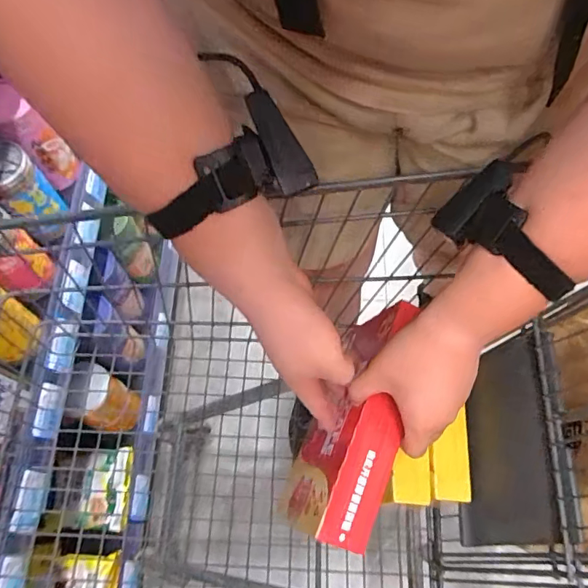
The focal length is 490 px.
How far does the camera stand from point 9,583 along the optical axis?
614 mm

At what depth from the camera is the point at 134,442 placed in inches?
39.21

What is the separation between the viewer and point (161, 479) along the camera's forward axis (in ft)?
3.29

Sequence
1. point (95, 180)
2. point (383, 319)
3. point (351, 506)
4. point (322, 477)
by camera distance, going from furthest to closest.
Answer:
point (95, 180), point (383, 319), point (322, 477), point (351, 506)

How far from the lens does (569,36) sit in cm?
34.1

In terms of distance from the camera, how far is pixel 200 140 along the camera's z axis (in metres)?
0.36

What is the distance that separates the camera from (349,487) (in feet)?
1.34

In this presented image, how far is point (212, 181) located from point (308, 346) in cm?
13.0

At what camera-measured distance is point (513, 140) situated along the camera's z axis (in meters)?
0.45

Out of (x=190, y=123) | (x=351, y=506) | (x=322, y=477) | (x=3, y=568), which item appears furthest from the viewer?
(x=3, y=568)

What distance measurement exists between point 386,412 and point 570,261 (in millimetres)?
203

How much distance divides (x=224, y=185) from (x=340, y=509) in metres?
0.28

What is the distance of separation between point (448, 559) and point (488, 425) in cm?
18.5

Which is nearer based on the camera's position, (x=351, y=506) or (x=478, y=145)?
(x=351, y=506)

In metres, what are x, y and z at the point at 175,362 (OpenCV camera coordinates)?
(-0.259, 0.167, 1.137)

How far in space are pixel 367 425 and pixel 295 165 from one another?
227 mm

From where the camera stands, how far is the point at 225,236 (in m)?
0.35

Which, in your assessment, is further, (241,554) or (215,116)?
(241,554)

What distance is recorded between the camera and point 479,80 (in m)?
0.39

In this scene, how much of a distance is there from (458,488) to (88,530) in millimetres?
697

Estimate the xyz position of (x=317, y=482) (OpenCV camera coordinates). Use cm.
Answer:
(2.5, 18.6, 45.0)

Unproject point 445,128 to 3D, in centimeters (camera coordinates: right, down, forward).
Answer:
(13.6, -13.9, 44.1)

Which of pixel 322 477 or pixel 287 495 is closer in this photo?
pixel 322 477
